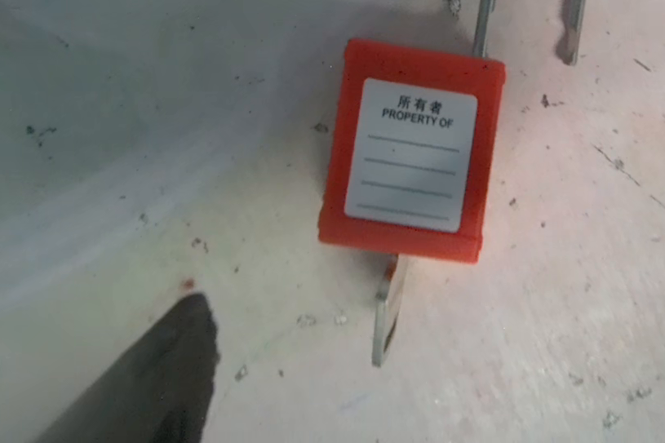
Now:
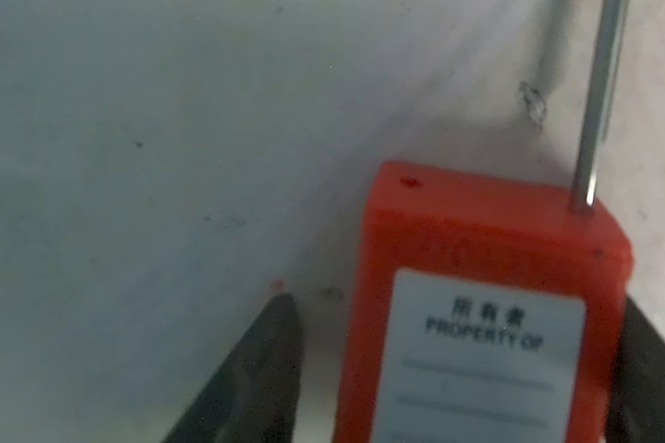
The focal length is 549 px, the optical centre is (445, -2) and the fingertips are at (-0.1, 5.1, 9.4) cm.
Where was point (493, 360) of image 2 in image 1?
[423, 134]
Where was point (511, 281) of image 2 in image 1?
[433, 85]
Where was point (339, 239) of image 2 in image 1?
[325, 88]
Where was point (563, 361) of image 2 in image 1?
[465, 133]
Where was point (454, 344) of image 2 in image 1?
[399, 124]
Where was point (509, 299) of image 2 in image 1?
[432, 96]
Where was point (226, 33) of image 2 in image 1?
out of view
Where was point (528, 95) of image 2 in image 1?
out of view
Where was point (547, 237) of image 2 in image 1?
[455, 59]
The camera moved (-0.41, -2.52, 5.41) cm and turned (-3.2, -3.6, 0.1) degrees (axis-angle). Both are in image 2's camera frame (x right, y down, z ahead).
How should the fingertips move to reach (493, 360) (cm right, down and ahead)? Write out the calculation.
Match in image 1: (423, 134)
Lens distortion: small
Corrected for the turn = (423, 134) rotated by (3.2, 3.6, -0.1) degrees = (458, 102)
Shift in y = 102 − 360 = -258 px
Pixels from centre = 102 − (-2) = 104 px
Depth = (focal length × move down − pixels from centre × move ahead) / shift = (549 × (-2.52) − 104 × 5.41) / (-258) = (-1383.48 − 562.64) / (-258) = -1946.12 / (-258) = 7.5 cm
Right of the camera ≈ 0.7 cm
Down from the camera ≈ 4.6 cm
From the fingertips = (right, down, depth) − fingertips = (0.7, 4.6, 7.5) − (-0.1, 5.1, 9.4) = (0.8, -0.5, -1.9) cm
Between the fingers? maybe
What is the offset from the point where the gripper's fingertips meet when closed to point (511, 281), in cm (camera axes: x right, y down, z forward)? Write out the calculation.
Match in image 1: (433, 85)
Lens distortion: small
Corrected for the turn = (433, 85) rotated by (3.2, 3.6, -0.1) degrees = (468, 54)
Shift in y = 54 − 281 = -227 px
Pixels from centre = 54 − (-2) = 56 px
Depth = (focal length × move down − pixels from centre × move ahead) / shift = (549 × (-2.52) − 56 × 5.41) / (-227) = (-1383.48 − 302.96) / (-227) = -1686.44 / (-227) = 7.4 cm
Right of the camera ≈ 0.9 cm
Down from the camera ≈ 3.5 cm
From the fingertips = (right, down, depth) − fingertips = (0.9, 3.5, 7.4) − (-0.1, 5.1, 9.4) = (1.0, -1.6, -2.0) cm
Between the fingers? no
